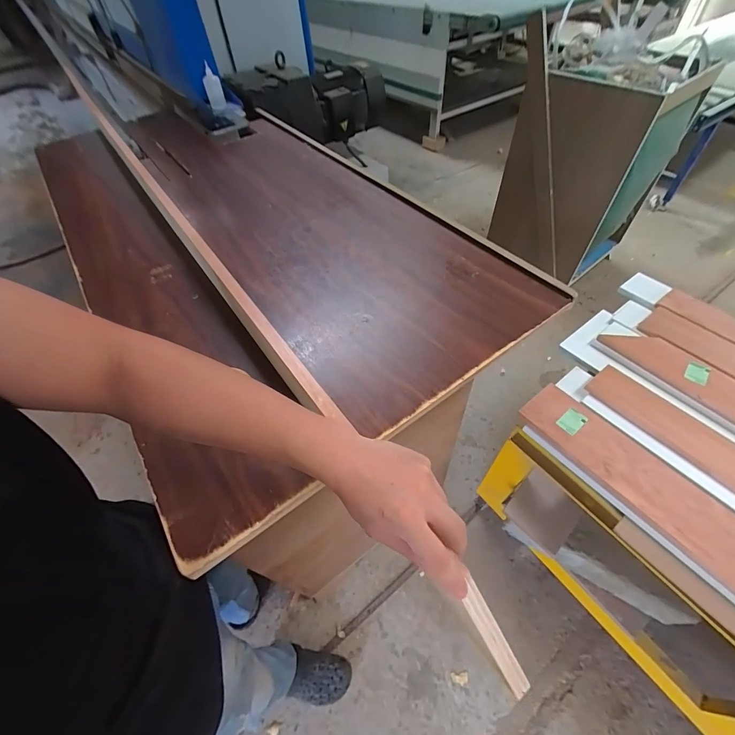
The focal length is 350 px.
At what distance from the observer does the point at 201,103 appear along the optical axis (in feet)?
4.226

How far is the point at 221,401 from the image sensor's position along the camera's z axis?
0.991 ft

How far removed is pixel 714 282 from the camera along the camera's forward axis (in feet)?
6.461

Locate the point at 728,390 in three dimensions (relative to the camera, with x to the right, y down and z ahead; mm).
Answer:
(794, 50, 775)

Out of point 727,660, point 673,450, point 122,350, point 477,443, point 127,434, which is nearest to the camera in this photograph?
point 122,350

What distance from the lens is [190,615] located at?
1.447 feet

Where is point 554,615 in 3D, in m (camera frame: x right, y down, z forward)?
(0.571, 0.759, 1.074)

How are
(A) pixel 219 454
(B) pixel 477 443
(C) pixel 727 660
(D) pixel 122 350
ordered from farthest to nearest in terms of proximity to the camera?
(B) pixel 477 443 → (C) pixel 727 660 → (A) pixel 219 454 → (D) pixel 122 350

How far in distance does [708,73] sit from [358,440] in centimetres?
203.2

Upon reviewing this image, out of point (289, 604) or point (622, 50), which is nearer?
point (289, 604)

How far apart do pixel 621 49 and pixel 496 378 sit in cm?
150.1

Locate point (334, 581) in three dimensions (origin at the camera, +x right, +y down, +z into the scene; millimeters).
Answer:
(-109, 707, 1161)

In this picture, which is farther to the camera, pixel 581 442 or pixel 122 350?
pixel 581 442

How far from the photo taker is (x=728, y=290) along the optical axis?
6.350ft

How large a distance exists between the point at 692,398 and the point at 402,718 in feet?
3.592

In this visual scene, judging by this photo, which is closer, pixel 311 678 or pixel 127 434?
pixel 311 678

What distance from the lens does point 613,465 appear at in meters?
0.687

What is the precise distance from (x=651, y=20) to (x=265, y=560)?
100.20 inches

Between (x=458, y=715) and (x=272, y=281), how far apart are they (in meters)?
1.219

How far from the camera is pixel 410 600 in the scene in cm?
112.0

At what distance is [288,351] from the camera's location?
1.440ft

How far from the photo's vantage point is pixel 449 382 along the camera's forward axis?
0.516 m

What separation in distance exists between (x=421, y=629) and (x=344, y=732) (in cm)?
31.9
